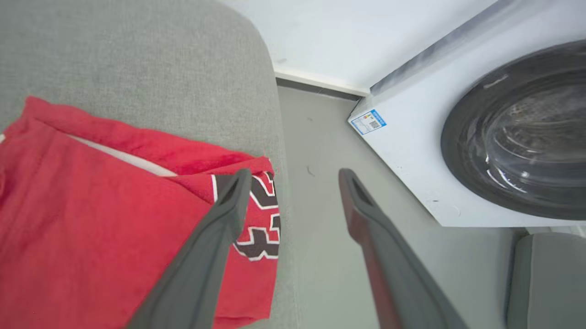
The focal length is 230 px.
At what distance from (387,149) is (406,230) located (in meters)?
0.310

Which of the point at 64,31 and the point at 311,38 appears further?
the point at 311,38

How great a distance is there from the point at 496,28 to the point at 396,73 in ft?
0.870

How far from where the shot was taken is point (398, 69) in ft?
2.243

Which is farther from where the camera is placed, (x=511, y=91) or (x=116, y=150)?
(x=511, y=91)

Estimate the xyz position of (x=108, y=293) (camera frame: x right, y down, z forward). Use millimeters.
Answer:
(-123, 89, 145)

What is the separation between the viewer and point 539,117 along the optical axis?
462mm

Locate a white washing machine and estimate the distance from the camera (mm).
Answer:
(458,137), 612 mm

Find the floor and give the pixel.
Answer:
(329,256)

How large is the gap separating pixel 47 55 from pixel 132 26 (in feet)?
0.246

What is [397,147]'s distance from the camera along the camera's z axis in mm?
781

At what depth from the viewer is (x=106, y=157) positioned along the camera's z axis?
16.6cm

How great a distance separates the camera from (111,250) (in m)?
0.153

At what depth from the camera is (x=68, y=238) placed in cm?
14.3

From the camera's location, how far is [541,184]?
1.828 feet

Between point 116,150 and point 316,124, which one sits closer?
point 116,150

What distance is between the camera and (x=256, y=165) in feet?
0.723

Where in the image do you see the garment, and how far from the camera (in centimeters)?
(91,219), 15.2 centimeters

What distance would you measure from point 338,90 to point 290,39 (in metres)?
0.298

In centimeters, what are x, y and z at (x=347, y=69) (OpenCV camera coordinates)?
(17.2, -28.2, 68.4)
